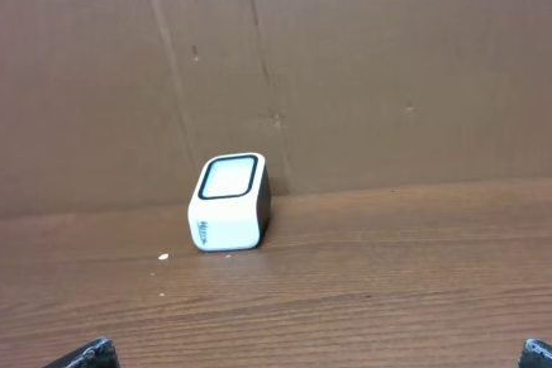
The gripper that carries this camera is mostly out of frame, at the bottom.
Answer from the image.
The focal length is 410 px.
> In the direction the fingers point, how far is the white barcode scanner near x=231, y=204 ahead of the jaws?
15.2 inches ahead.
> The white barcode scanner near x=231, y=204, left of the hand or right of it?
I'm going with left.
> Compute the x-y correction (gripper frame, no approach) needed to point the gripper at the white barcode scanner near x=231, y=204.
The gripper should go 4.2 inches left and 5.1 inches down.
